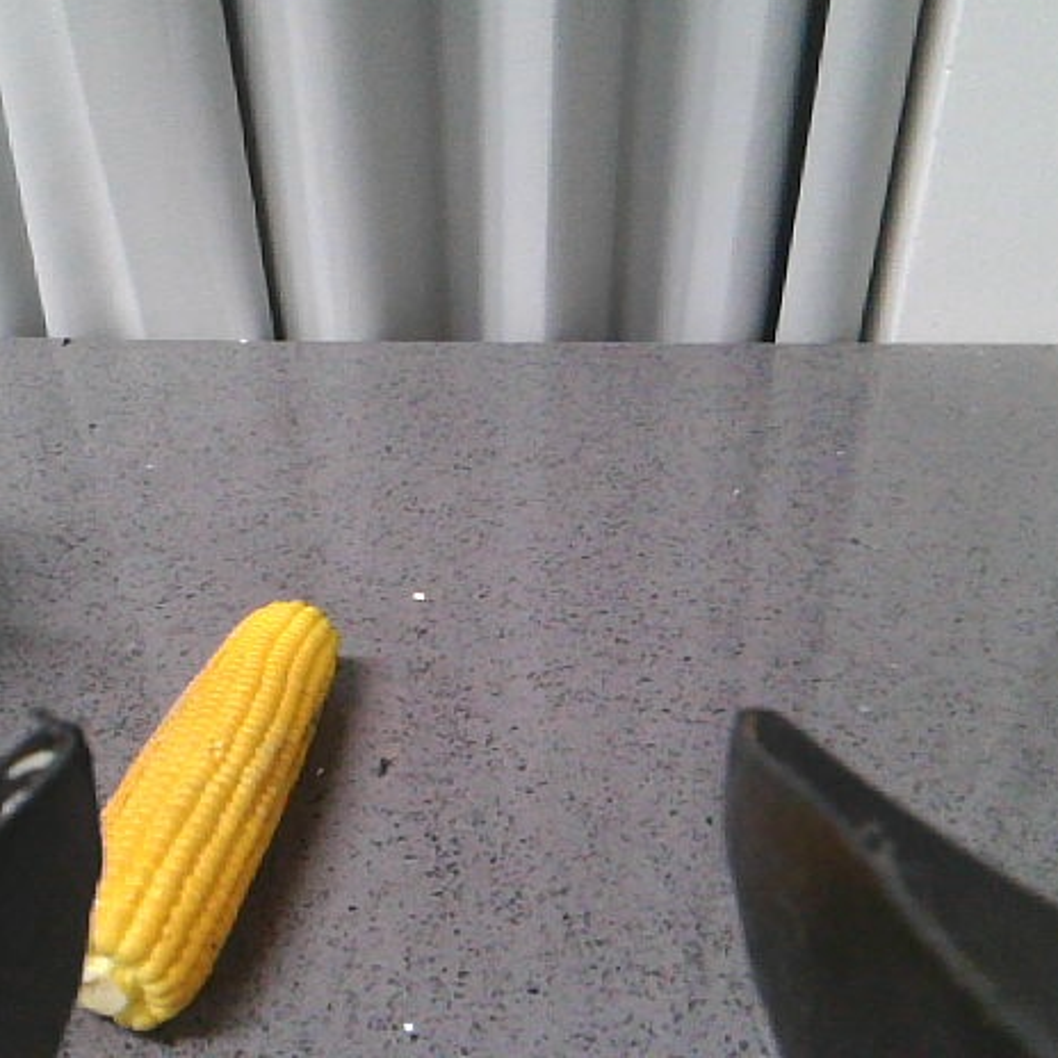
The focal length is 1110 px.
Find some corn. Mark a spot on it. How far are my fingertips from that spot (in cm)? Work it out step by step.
Where the fingertips would meet: pixel (414, 790), depth ≈ 11.7 cm
Corn: pixel (213, 806), depth ≈ 32.8 cm
Forward = object depth - fingertip depth = 32.8 - 11.7 = 21.1 cm
Right of the fingertips ≈ -5.8 cm
Down from the fingertips ≈ 6.2 cm
Total distance = √(forward² + right² + down²) = √(21.1² + (-5.8)² + 6.2²) = 22.7 cm
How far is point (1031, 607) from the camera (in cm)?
44.8
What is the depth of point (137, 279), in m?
0.69
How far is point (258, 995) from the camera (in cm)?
32.4
